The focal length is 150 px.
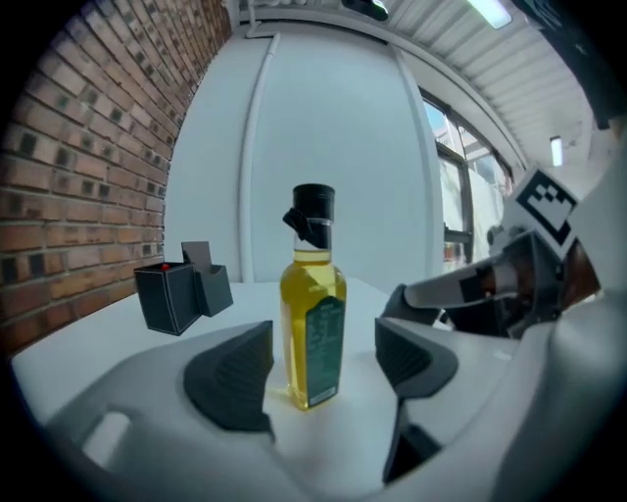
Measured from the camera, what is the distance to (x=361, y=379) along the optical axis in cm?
13.6

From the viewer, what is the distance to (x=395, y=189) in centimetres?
62.2

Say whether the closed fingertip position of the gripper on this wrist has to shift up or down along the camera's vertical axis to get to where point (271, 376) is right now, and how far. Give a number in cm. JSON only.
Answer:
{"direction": "down", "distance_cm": 10.4}

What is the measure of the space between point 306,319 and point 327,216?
73mm

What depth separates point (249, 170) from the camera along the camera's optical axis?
0.494 meters

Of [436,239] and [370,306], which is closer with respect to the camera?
[370,306]

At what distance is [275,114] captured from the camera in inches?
19.86

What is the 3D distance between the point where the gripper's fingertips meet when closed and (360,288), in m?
0.395

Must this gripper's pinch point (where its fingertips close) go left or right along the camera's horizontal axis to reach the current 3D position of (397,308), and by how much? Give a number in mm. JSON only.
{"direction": "right", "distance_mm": 75}

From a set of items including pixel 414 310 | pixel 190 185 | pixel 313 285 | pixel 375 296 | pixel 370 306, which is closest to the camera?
pixel 313 285

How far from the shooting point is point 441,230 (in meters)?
0.639

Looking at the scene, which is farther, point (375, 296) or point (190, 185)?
point (190, 185)

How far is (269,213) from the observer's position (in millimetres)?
538

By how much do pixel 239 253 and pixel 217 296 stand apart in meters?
0.258

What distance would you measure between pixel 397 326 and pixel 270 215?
1.799 ft

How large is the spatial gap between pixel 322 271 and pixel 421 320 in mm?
117

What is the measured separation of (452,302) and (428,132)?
40.43 inches

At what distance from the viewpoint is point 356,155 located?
1.901 feet

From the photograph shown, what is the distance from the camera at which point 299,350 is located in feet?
0.315

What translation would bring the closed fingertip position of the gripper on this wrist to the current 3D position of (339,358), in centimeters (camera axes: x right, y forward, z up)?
(0.9, -0.4, -3.8)

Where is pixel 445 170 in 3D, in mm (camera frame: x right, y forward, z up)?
(1207, 1058, 754)

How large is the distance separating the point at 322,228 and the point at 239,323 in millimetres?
276

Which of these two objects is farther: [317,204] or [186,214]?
[186,214]

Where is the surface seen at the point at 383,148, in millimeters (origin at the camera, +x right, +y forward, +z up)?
(309, 601, 485)

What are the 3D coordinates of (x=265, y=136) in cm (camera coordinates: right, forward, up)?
(-22.4, 50.9, 46.7)

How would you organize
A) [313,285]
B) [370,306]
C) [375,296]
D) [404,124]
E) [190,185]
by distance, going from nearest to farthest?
[313,285]
[370,306]
[375,296]
[190,185]
[404,124]

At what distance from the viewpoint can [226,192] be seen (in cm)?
49.5
